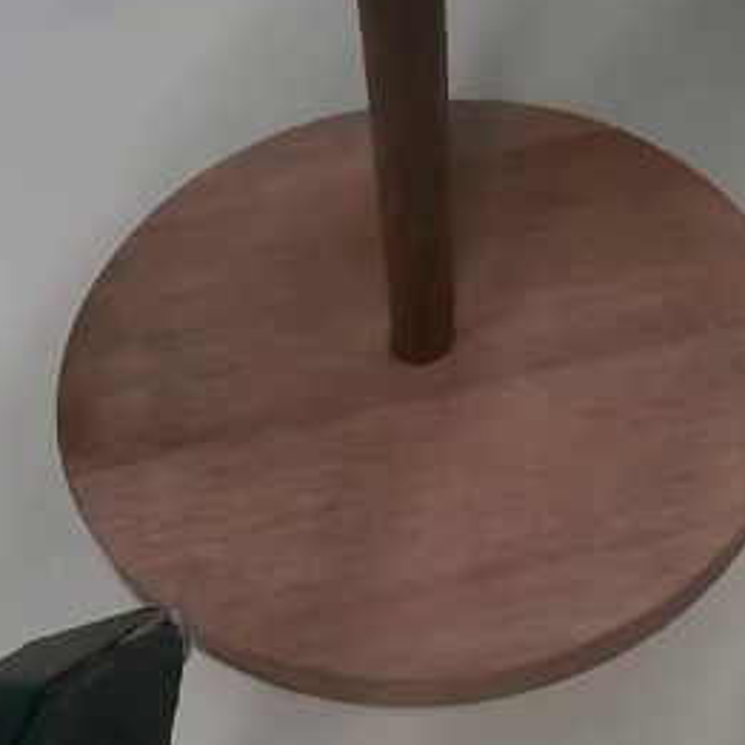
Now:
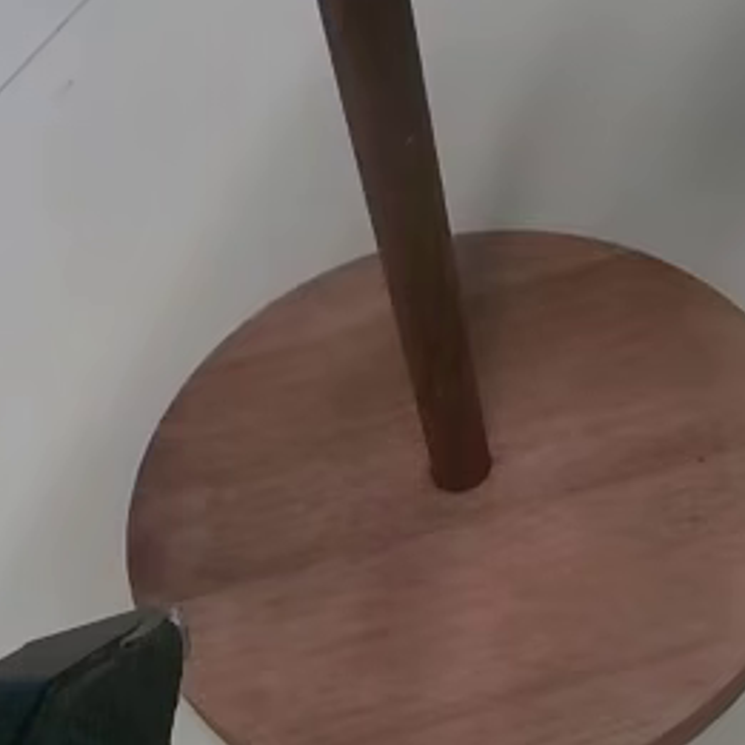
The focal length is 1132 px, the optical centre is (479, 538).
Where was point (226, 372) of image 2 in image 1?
[173, 230]
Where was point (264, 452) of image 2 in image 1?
[211, 315]
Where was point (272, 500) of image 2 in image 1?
[219, 365]
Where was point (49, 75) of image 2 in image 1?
out of view
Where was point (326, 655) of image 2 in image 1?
[273, 527]
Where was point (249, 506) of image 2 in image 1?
[193, 370]
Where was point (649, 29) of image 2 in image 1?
out of view
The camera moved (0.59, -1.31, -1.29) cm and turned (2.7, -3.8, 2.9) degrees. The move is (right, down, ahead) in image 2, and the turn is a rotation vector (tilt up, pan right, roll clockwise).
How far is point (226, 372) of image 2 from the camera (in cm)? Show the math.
Same point in image 1: (173, 230)
Lens distortion: small
With the camera's turn undone = (173, 230) rotated by (-2.7, 3.8, -2.9) degrees = (242, 304)
Shift in y = 304 − 372 = -68 px
Pixels from centre = 304 − 538 = -234 px
Depth = (focal length × move down − pixels from centre × move ahead) / shift = (1132 × (-1.31) − (-234) × (-1.29)) / (-68) = (-1482.92 − 301.86) / (-68) = -1784.78 / (-68) = 26.2 cm
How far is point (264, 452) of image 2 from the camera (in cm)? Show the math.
Same point in image 1: (211, 315)
Lens distortion: small
With the camera's turn undone = (211, 315) rotated by (-2.7, 3.8, -2.9) degrees = (282, 384)
Shift in y = 384 − 452 = -68 px
Pixels from centre = 384 − 538 = -154 px
Depth = (focal length × move down − pixels from centre × move ahead) / shift = (1132 × (-1.31) − (-154) × (-1.29)) / (-68) = (-1482.92 − 198.66) / (-68) = -1681.58 / (-68) = 24.7 cm
